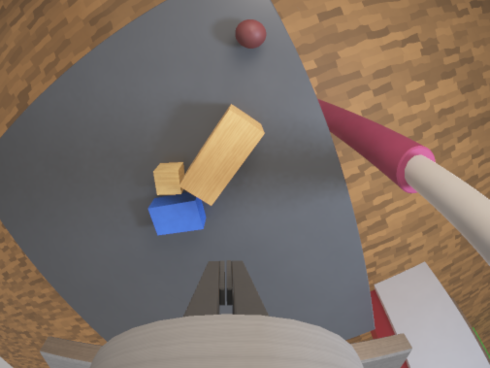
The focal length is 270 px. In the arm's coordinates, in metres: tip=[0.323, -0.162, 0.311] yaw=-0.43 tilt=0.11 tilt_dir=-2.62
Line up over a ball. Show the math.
Ball: pixel (250, 33)
Where the gripper would land: (237, 126)
Offset right in the image ≈ 0.019 m
Offset up in the image ≈ 0.124 m
Image right, in the arm's axes = (cos(yaw), sin(yaw)) = (cos(-0.43), sin(-0.43)) = (0.909, -0.417)
Image up, in the arm's axes = (-sin(yaw), cos(yaw)) = (0.417, 0.909)
Move = offset right * image right + offset up * image up = 0.019 * (0.909, -0.417) + 0.124 * (0.417, 0.909) = (0.069, 0.105) m
New position = tip + move = (0.323, -0.162) + (0.069, 0.105) = (0.392, -0.057) m
Distance to move = sqrt(0.069^2 + 0.105^2) = 0.126 m
Lined up to begin with (within 0.02 m)? 0.126 >= 0.02, so no
